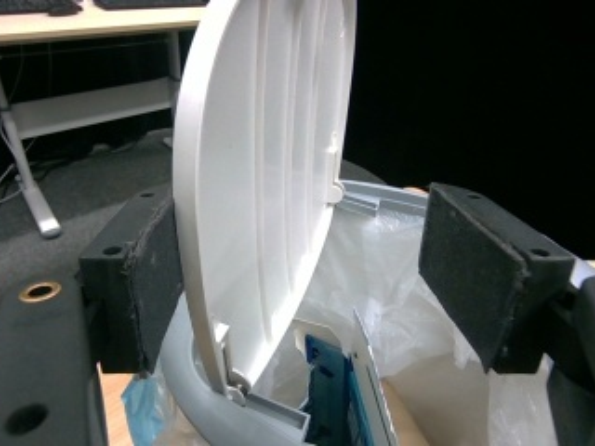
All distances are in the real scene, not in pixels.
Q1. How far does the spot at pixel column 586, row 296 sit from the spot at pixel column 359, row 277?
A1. 21.3 cm

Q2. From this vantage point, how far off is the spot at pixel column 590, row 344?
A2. 6.5 cm

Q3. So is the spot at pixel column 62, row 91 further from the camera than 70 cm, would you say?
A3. Yep

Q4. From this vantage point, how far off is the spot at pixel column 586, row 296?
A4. 7.1 cm

